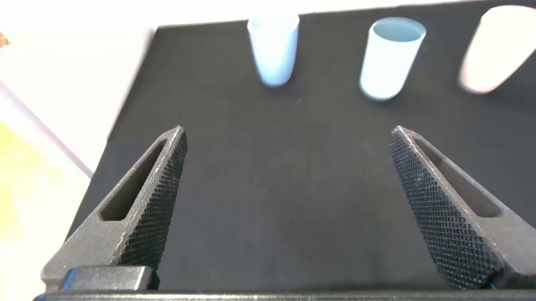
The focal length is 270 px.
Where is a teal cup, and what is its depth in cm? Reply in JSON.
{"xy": [389, 57], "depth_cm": 37.3}
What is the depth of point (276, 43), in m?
0.405
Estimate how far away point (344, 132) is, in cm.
40.0
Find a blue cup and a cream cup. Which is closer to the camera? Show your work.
Blue cup: at (274, 48), depth ≈ 41.2 cm
Cream cup: at (496, 48), depth ≈ 36.1 cm
Depths: 36.1 < 41.2
Closer: cream cup
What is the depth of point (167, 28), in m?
0.671
